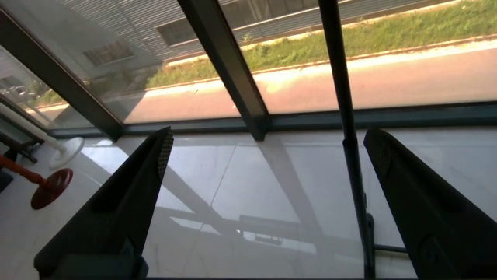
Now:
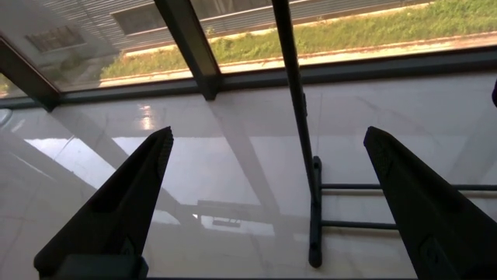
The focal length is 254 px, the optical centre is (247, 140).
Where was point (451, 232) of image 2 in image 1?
on the gripper
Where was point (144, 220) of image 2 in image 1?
on the gripper
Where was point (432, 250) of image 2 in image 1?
on the gripper
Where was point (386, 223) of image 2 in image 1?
hidden
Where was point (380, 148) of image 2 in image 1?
on the gripper
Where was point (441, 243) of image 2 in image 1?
on the gripper
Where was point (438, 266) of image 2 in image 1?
on the gripper
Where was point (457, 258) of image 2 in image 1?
on the gripper
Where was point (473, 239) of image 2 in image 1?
on the gripper
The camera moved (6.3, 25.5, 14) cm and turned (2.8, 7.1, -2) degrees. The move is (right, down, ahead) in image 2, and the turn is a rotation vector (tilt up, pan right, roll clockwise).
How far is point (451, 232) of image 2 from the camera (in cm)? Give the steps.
Same point in image 1: it moves with the camera, so can't triangulate
Depth ≈ 13.6 cm
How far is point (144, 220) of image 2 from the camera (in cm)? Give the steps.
Same point in image 1: it moves with the camera, so can't triangulate
Depth ≈ 18.5 cm
